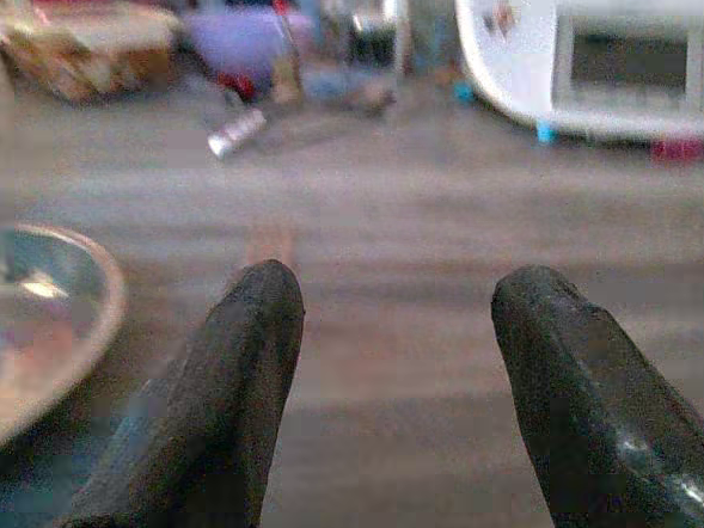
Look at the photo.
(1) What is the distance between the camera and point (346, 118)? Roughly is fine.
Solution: The camera is 43 cm from point (346, 118).
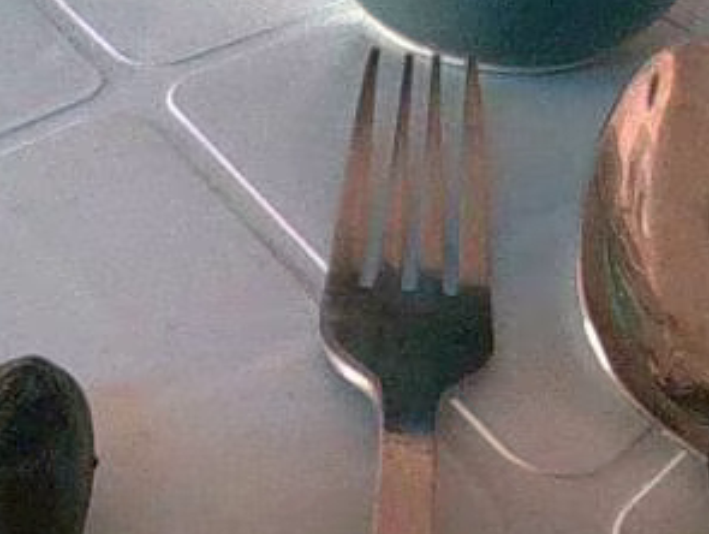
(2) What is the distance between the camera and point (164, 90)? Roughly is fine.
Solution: The camera is 17 cm from point (164, 90).
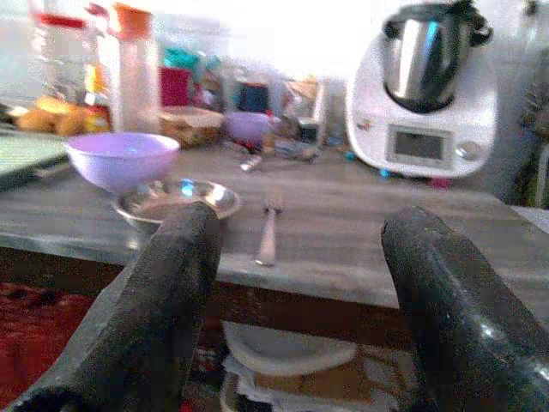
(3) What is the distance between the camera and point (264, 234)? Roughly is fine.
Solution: The camera is 39 cm from point (264, 234).
